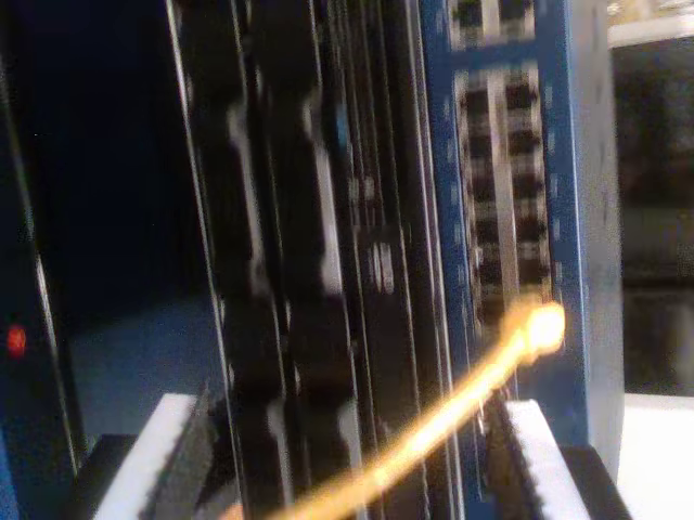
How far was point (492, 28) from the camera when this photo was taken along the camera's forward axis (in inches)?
7.96

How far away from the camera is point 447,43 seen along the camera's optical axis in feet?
0.68

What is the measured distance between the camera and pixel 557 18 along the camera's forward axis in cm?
19.5

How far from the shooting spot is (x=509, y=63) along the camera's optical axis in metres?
0.20

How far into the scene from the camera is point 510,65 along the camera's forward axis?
0.664ft

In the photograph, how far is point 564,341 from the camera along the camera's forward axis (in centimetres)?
21.5

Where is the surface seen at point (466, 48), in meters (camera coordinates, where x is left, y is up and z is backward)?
(-0.035, 0.065, -0.205)

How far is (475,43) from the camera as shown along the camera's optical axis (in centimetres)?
20.5

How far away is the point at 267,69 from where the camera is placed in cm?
22.6

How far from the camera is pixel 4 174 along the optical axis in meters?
0.28
